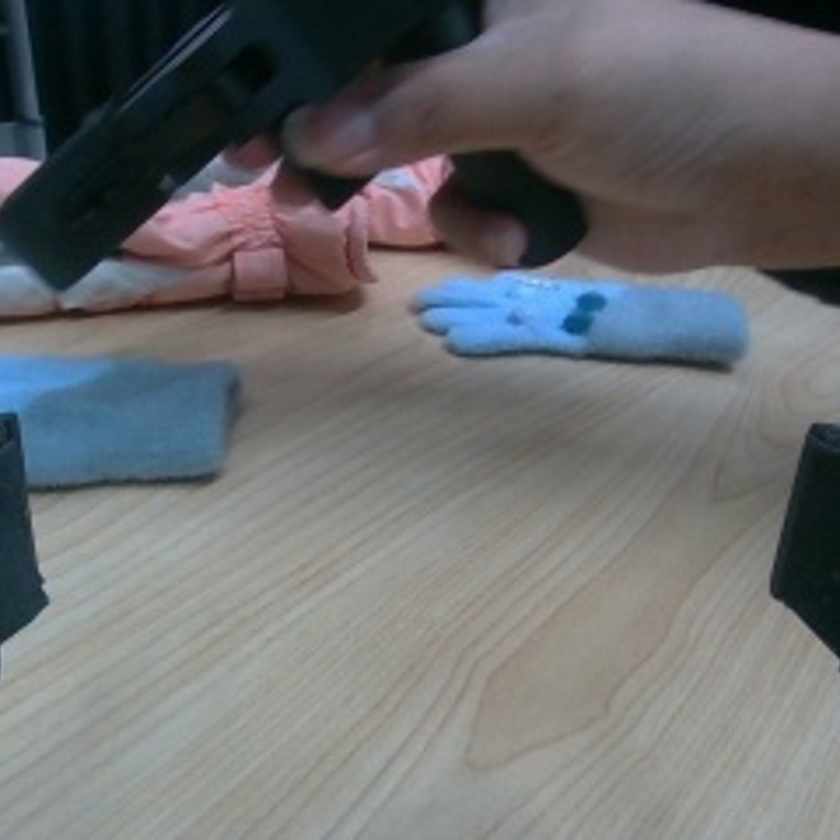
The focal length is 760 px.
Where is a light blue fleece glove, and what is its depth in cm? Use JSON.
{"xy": [516, 313], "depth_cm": 32.1}
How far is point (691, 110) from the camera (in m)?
0.175
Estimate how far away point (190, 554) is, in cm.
19.5
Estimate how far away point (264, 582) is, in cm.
18.8
